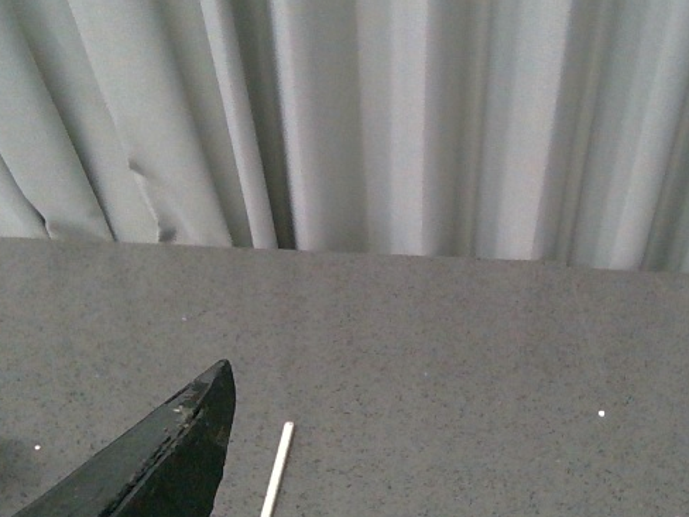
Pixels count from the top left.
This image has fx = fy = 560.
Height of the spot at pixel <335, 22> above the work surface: 10.2in
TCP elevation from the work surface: 11.3in
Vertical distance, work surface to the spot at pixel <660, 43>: 9.9in
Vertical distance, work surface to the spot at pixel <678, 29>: 10.5in
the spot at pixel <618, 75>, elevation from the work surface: 8.3in
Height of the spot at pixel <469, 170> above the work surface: 3.7in
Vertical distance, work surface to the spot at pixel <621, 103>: 7.2in
